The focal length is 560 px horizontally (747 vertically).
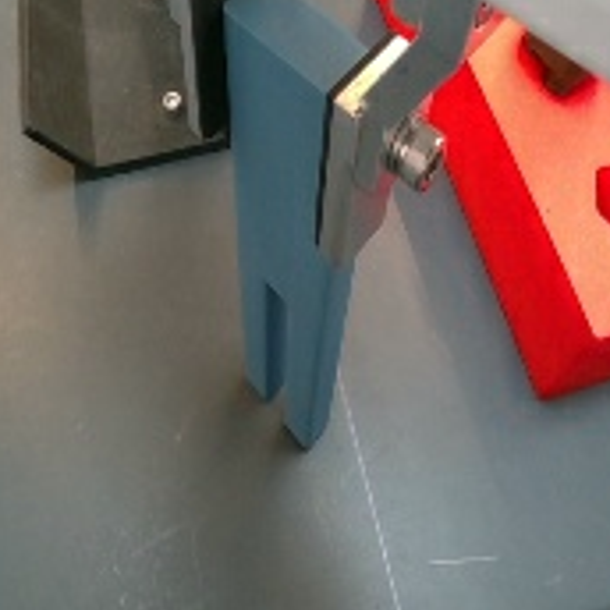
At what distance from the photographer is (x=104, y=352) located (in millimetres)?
252

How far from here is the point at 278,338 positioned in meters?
0.233

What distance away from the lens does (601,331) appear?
0.225 meters

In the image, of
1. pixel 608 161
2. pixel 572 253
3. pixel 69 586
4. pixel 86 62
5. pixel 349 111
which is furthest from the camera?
pixel 86 62

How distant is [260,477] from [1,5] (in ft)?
0.918

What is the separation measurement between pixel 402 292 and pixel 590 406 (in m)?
0.093

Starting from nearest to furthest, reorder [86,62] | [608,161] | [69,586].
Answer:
1. [69,586]
2. [608,161]
3. [86,62]

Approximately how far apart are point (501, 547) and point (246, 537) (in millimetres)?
106

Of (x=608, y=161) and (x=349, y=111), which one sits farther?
(x=608, y=161)

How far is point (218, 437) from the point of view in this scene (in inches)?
9.59

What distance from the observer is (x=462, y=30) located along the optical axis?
0.097m

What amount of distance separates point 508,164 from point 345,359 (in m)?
0.100

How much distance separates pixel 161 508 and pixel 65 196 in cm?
13.6

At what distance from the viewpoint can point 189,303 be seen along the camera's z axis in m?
0.266

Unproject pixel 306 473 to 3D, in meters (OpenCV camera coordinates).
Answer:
(0.000, 0.054, 0.242)

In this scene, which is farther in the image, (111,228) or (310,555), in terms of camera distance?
(111,228)

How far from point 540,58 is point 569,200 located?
6.1 cm

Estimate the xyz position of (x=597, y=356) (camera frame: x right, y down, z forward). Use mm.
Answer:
(120, 16, 239)

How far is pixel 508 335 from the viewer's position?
277mm

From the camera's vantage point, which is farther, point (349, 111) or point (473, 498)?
point (473, 498)

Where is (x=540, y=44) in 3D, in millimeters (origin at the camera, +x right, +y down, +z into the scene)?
(112, -93, 268)

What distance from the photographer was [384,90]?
11.4cm

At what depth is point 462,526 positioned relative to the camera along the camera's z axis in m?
0.241
